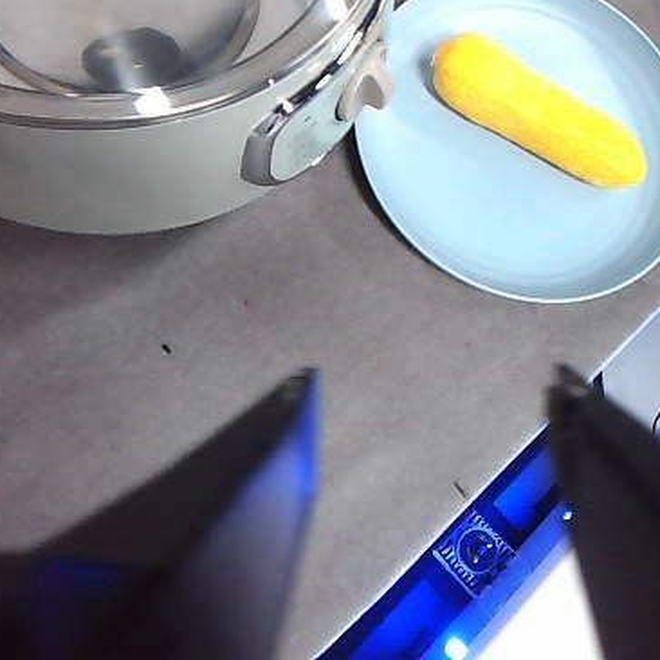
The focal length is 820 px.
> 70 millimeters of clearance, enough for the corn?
Yes
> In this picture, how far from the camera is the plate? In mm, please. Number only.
448
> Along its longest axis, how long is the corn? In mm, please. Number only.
133
